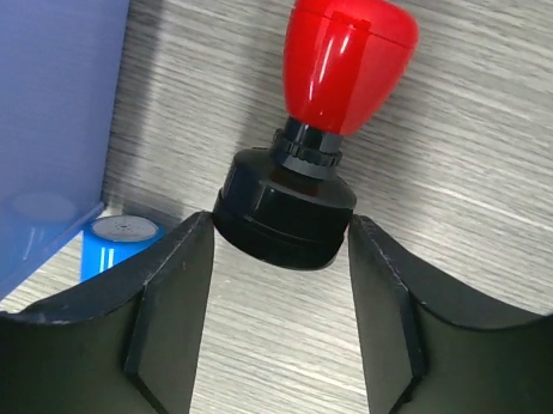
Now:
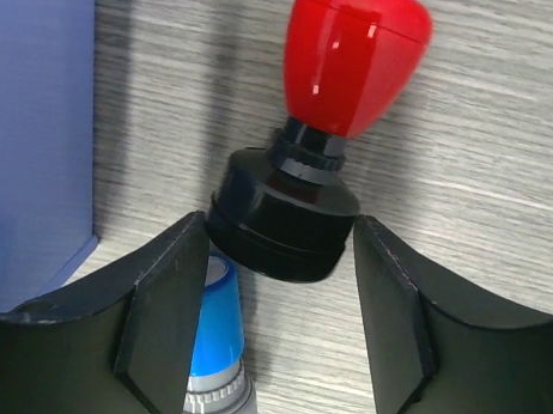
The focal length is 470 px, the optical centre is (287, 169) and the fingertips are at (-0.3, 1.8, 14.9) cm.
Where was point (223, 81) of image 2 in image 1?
[242, 69]
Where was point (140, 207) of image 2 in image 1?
[148, 179]
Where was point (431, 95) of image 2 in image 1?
[433, 103]
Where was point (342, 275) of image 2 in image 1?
[333, 266]
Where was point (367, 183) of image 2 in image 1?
[365, 180]
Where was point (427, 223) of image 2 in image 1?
[418, 224]
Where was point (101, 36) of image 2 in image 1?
[133, 14]
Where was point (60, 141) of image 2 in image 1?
[85, 105]
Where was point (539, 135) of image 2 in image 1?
[529, 152]
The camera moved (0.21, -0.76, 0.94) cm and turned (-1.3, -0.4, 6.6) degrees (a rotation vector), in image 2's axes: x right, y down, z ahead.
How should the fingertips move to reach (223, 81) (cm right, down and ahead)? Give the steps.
In image 1: (242, 69)
Lens distortion: small
Corrected for the turn = (242, 69) rotated by (1.3, 0.4, -6.6) degrees = (233, 64)
Disparity in y = 64 − 81 = -17 px
Pixels from centre = 64 − 169 = -105 px
Depth = (focal length × move down − pixels from centre × move ahead) / disparity = (470 × (-0.76) − (-105) × 0.94) / (-17) = (-357.2 − (-98.7)) / (-17) = -258.5 / (-17) = 15.2 cm
Right of the camera = (x − centre x) × depth / focal length = (223 − 287) × 15.2 / 470 = -2.1 cm
Down from the camera = (y − centre y) × depth / focal length = (81 − 169) × 15.2 / 470 = -2.8 cm
Offset = (right, down, depth) − fingertips = (-2.1, -2.8, 15.2) − (-0.3, 1.8, 14.9) = (-1.8, -4.6, 0.3) cm
Would closing now pinch that exact spot? no
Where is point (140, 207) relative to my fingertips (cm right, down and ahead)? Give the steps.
In image 1: (148, 179)
Lens distortion: small
Corrected for the turn = (148, 179) rotated by (1.3, 0.4, -6.6) degrees = (153, 184)
Disparity in y = 184 − 207 = -23 px
Pixels from centre = 184 − 169 = 15 px
Depth = (focal length × move down − pixels from centre × move ahead) / disparity = (470 × (-0.76) − 15 × 0.94) / (-23) = (-357.2 − 14.1) / (-23) = -371.3 / (-23) = 16.1 cm
Right of the camera = (x − centre x) × depth / focal length = (140 − 287) × 16.1 / 470 = -5.0 cm
Down from the camera = (y − centre y) × depth / focal length = (207 − 169) × 16.1 / 470 = 1.3 cm
Offset = (right, down, depth) − fingertips = (-5.0, 1.3, 16.1) − (-0.3, 1.8, 14.9) = (-4.7, -0.5, 1.2) cm
Would closing now pinch that exact spot? maybe
